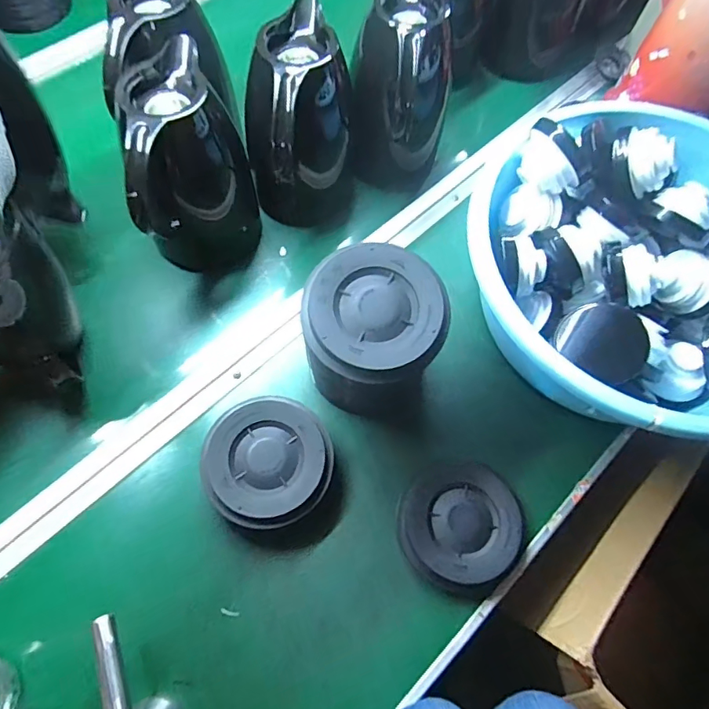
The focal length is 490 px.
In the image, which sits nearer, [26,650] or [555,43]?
[26,650]

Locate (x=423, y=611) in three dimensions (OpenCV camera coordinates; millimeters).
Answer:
(64, 239, 459)

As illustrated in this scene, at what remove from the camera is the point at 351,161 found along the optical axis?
0.618 metres

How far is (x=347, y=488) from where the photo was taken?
1.630 feet

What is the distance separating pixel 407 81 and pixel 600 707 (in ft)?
2.060

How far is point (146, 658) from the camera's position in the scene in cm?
42.9

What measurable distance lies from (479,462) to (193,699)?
0.333 meters

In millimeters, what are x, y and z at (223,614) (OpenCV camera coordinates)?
(-118, 235, 445)

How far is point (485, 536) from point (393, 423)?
0.456 ft

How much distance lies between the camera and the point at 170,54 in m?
0.458

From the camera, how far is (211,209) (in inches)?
20.66

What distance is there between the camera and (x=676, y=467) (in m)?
0.551

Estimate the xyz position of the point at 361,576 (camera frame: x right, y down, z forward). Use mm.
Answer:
(7, 206, 459)

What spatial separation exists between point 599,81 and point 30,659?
37.77 inches

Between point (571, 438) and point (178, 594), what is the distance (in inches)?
16.71

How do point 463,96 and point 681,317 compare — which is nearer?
point 681,317

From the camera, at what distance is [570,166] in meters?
0.471

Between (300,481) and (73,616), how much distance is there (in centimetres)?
23.2

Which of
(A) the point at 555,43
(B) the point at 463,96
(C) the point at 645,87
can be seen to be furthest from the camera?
(B) the point at 463,96

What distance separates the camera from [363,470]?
1.646 feet

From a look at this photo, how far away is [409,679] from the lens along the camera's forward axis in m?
0.437

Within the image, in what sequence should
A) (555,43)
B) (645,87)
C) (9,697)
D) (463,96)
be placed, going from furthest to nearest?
(463,96) > (555,43) > (645,87) > (9,697)
